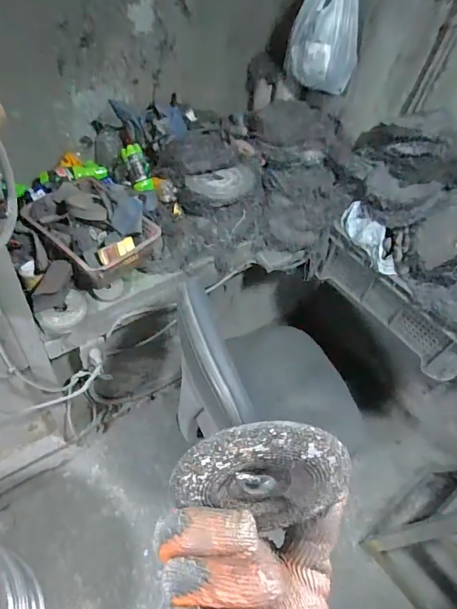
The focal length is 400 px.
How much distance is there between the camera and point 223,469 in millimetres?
187

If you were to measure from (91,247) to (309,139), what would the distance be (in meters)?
0.617

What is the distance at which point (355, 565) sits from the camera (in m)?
1.156

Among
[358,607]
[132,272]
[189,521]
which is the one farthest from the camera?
[358,607]

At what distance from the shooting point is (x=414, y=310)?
1.033 metres

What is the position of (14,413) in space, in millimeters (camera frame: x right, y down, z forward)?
(-594, 304, 1012)

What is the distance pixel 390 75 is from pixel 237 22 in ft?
1.397

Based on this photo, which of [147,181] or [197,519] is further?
[147,181]

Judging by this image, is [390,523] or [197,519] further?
[390,523]

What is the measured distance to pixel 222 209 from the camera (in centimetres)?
107.9

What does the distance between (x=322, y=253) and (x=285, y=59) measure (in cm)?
53.4

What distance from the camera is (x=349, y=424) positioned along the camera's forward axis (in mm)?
1217

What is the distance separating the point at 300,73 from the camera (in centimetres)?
117.1

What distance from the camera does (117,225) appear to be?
3.154 ft

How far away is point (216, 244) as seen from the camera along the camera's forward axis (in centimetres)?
108.5

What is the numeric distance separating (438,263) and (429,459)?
0.763 meters

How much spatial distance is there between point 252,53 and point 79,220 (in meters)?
0.718

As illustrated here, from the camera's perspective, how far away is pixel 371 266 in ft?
3.486

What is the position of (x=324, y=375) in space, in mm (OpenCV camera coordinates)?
(292, 229, 1249)

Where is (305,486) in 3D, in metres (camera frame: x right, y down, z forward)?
(0.040, 0.098, 0.205)

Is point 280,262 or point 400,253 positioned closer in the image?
point 400,253

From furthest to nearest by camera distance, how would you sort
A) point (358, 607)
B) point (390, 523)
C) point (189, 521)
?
1. point (390, 523)
2. point (358, 607)
3. point (189, 521)

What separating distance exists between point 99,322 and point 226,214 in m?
0.434
